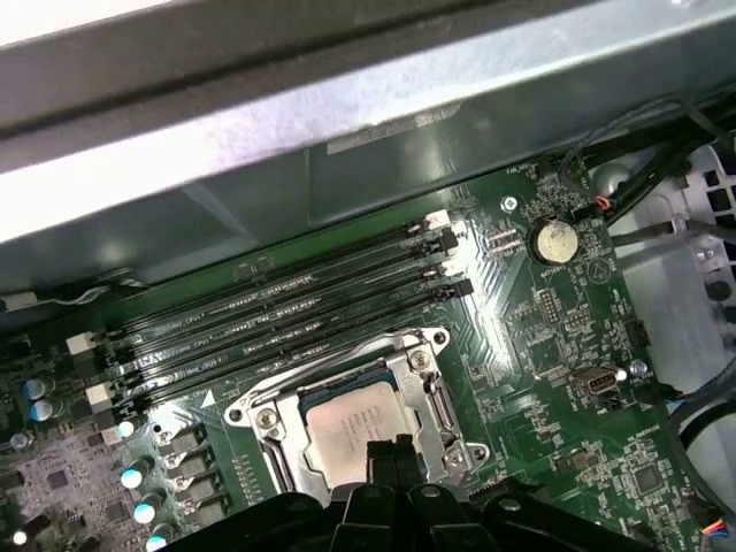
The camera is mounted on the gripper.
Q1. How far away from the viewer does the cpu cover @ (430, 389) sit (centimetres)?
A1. About 19.8 centimetres.

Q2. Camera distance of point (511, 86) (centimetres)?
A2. About 5.6 centimetres.

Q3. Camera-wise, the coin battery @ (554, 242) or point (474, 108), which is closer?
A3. Point (474, 108).

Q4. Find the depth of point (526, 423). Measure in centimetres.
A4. About 21.0 centimetres.

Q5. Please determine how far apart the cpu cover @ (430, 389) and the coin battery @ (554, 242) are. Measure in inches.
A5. About 3.4 inches.

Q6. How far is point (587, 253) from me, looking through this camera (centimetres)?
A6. About 21.6 centimetres.

